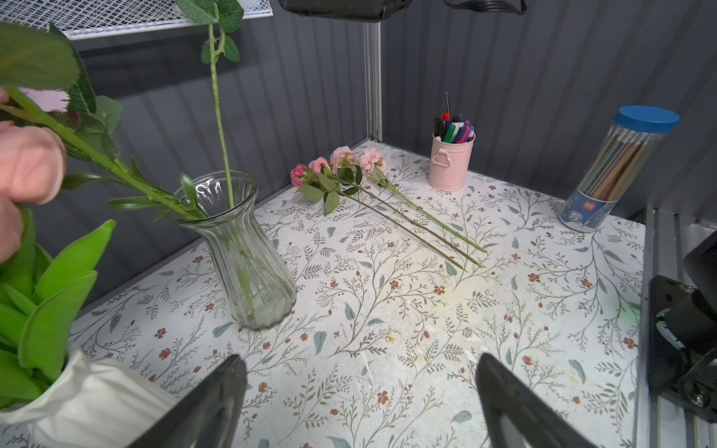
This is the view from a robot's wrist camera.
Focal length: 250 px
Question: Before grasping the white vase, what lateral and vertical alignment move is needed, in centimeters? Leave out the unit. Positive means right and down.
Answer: [-20.9, 12.6]

